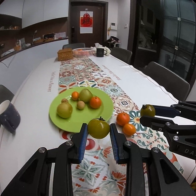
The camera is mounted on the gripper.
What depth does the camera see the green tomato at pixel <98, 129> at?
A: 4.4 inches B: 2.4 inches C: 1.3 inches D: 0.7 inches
A
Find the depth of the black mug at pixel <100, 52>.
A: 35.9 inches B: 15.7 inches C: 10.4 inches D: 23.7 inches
A
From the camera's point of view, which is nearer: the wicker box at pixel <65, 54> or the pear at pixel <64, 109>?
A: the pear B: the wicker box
A
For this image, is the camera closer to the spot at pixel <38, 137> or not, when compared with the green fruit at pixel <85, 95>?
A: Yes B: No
A
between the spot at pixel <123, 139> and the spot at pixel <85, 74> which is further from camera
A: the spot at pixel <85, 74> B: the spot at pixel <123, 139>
A
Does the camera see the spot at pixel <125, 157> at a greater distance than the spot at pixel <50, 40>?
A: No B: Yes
A
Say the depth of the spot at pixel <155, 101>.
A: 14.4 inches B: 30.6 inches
A
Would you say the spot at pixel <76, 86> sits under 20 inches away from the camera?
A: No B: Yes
B
